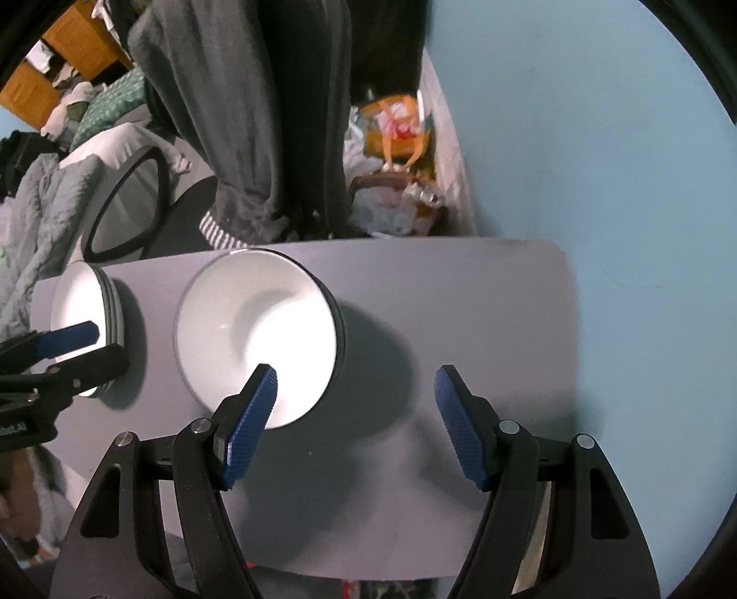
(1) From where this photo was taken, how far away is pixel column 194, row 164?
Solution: Maybe 105.2 centimeters.
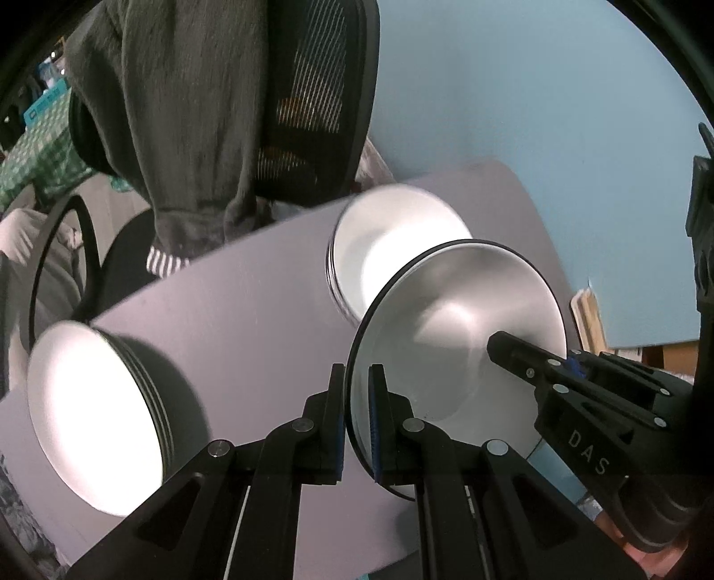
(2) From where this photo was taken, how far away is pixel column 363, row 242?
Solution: Maybe 20.3 centimeters.
